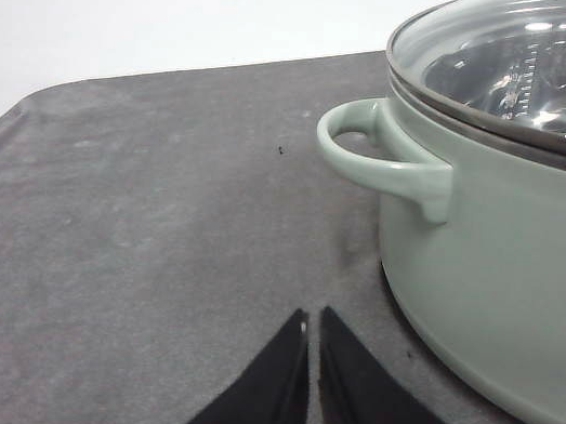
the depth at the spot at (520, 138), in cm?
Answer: 14.5 centimetres or so.
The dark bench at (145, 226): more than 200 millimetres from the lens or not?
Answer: Yes
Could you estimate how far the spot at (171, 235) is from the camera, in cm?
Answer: Its depth is about 38.2 centimetres.
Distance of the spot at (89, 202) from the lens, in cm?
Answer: Close to 43.9 centimetres.
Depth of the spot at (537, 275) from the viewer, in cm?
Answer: It's about 15.8 centimetres away.
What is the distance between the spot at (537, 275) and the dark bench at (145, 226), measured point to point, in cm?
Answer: About 30.7 centimetres.
